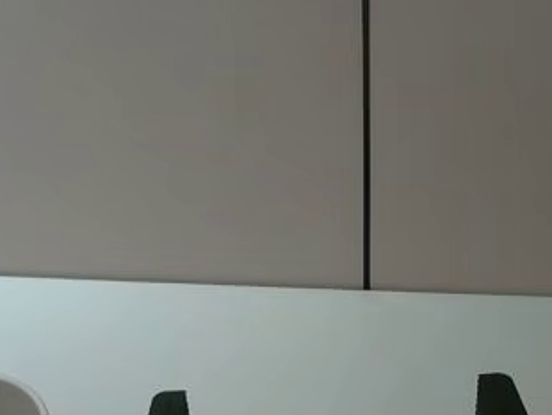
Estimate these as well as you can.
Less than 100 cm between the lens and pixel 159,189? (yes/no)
Yes.
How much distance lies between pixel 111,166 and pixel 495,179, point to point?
Somewhere around 25.7 cm.
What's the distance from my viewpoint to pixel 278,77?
43.3 cm, roughly.
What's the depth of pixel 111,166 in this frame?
48.6 cm or so.
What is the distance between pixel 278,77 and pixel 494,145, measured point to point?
14.0 cm or so.
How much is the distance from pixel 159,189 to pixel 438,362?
approx 21.9 cm
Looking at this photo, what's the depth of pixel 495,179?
It's roughly 44.1 cm from the lens.
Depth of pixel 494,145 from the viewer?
Pixel 494,145 sits about 43.0 cm away.
